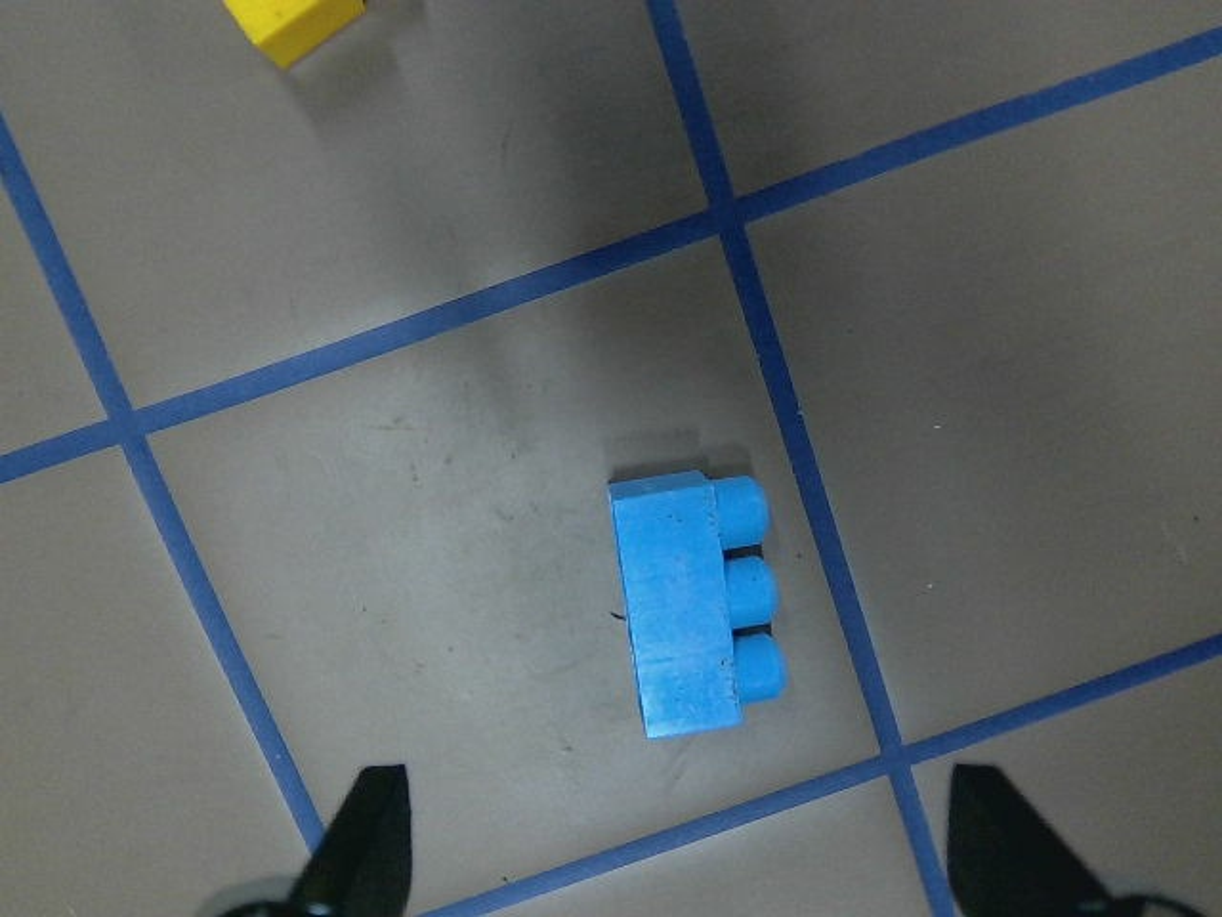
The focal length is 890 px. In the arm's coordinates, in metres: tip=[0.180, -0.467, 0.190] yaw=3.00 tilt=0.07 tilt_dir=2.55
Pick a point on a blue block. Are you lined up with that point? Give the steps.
Blue block: at (690, 597)
Going straight down, the gripper lands at: (625, 559)
Offset right in the picture ≈ 0.023 m
Offset up in the picture ≈ -0.016 m
Picture right, in the arm's axes = (cos(yaw), sin(yaw)) = (cos(3.00), sin(3.00)) = (-0.990, 0.141)
Picture up, in the arm's axes = (-sin(yaw), cos(yaw)) = (-0.141, -0.990)
Move = offset right × picture right + offset up × picture up = 0.023 × (-0.990, 0.141) + (-0.016) × (-0.141, -0.990) = (-0.021, 0.019) m
Target = tip + move = (0.180, -0.467) + (-0.021, 0.019) = (0.159, -0.448) m
Distance to move = √((-0.021)² + 0.019²) = 0.028 m
Lined up (within 0.02 m)? 0.028 ≥ 0.02, so no
